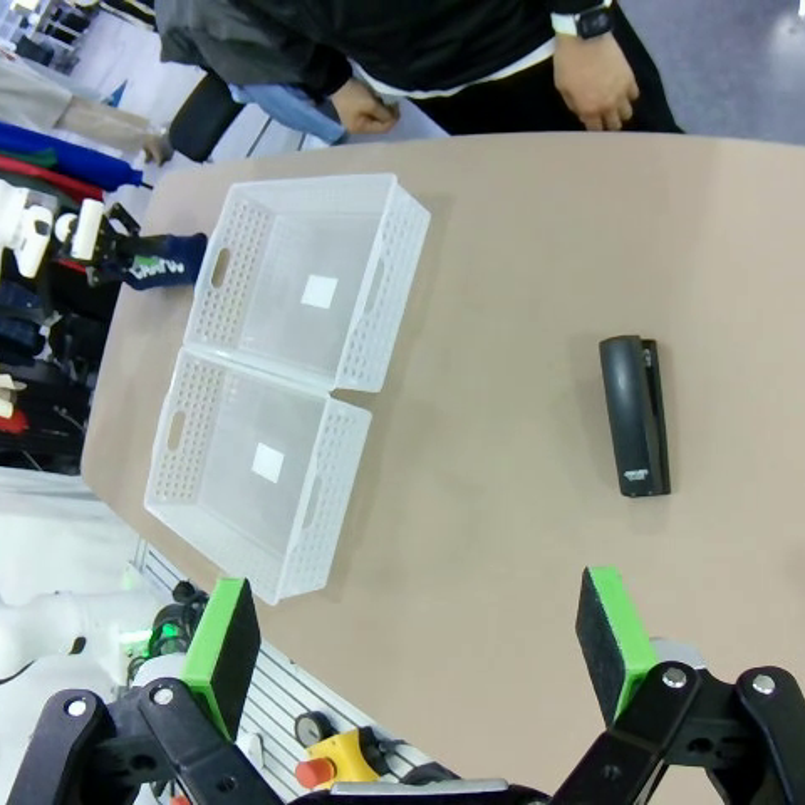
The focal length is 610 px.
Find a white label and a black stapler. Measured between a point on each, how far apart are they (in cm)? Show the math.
White label: pixel (319, 289), depth ≈ 69.0 cm
Black stapler: pixel (629, 356), depth ≈ 40.7 cm
Difference across the image ≈ 27.8 cm
Depth difference = 69.0 - 40.7 = 28.3 cm
Total distance = sqrt(difference across the image^2 + depth difference^2) = sqrt(27.8^2 + 28.3^2) = 39.7 cm
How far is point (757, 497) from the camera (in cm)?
38.2
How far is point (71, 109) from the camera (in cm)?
264.6
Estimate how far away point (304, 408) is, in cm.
67.5
